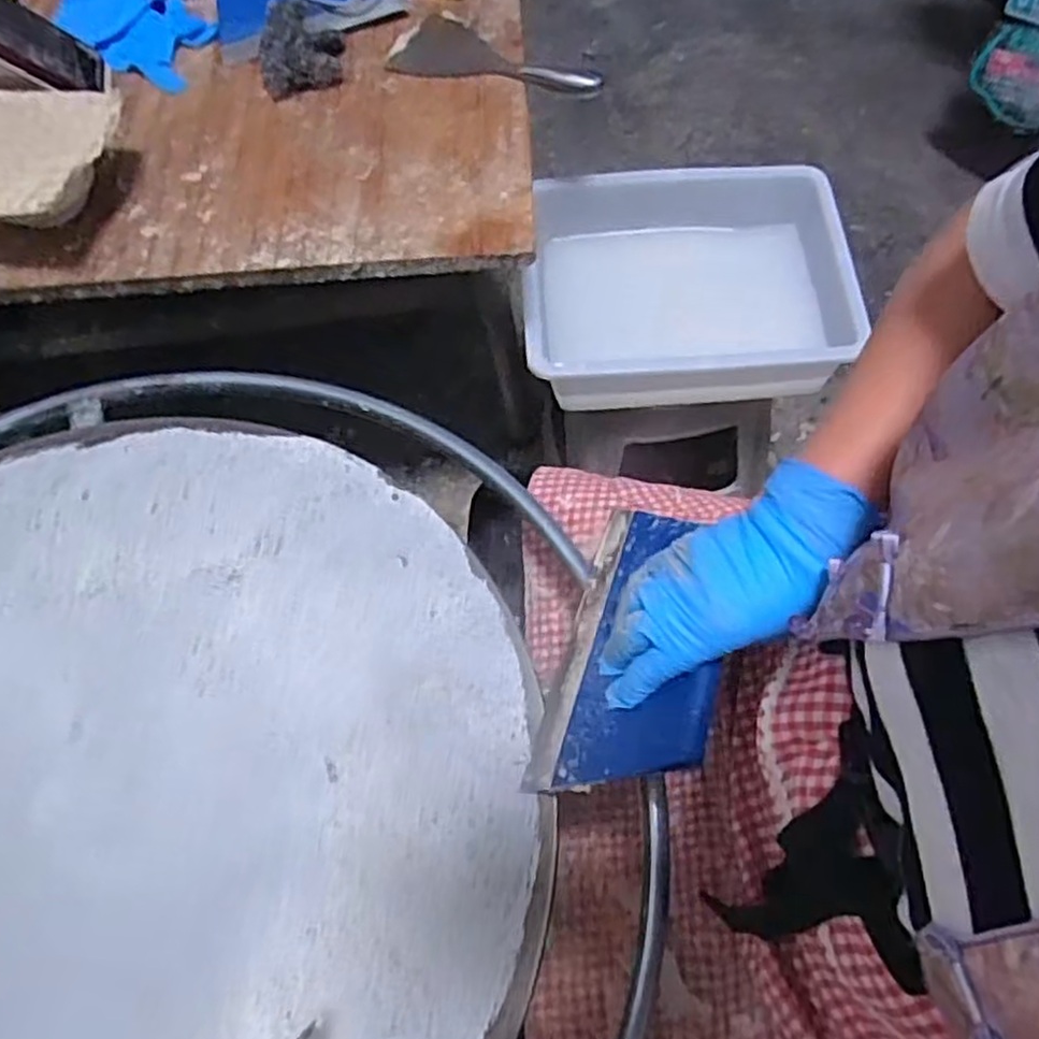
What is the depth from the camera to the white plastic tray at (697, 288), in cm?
90.3
